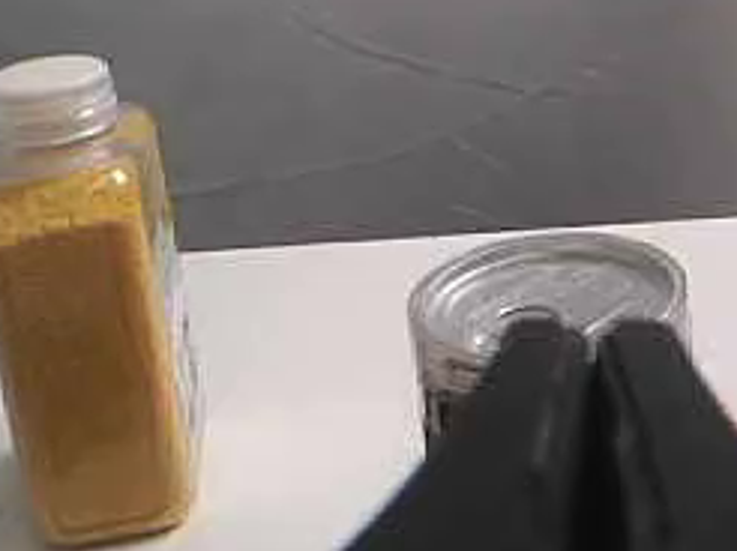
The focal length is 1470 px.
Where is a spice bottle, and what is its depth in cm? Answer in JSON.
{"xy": [82, 312], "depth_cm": 48.5}
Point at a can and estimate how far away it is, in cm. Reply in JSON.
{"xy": [516, 285], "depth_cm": 40.5}
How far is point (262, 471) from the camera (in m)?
0.551
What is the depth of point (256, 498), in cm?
53.4
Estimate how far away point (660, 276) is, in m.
0.401
